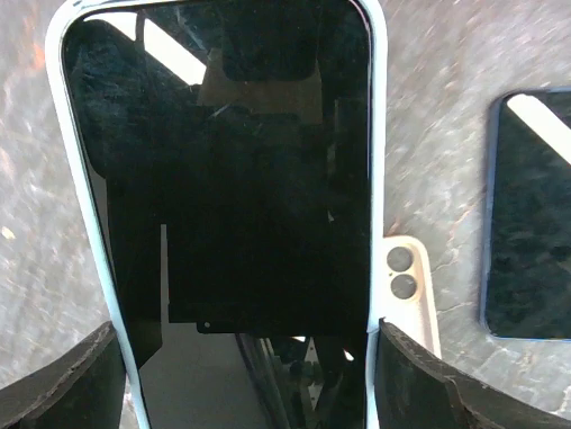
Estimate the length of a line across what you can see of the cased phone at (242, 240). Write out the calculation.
Actual size: about 7.4 cm
Endpoints: (91, 248), (381, 234)
Size in the image = sqrt((381 - 91)^2 + (248 - 234)^2) = 290 px
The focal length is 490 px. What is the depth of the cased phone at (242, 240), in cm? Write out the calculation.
Depth = focal length * actual size / size in the image = 490 * 7.4 / 290 = 12.5 cm
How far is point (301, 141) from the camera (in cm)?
11.2
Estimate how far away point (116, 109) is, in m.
0.110
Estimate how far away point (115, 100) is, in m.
0.109
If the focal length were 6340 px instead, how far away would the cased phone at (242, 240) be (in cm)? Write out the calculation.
Depth = focal length * actual size / size in the image = 6340 * 7.4 / 290 = 161.8 cm
